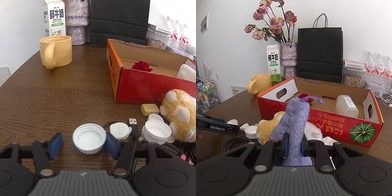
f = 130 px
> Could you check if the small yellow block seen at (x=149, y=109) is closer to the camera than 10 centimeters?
no
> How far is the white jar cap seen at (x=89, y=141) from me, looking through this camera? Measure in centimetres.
14.2 centimeters
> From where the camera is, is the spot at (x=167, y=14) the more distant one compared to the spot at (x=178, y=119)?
yes
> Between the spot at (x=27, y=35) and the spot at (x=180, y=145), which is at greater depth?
the spot at (x=27, y=35)
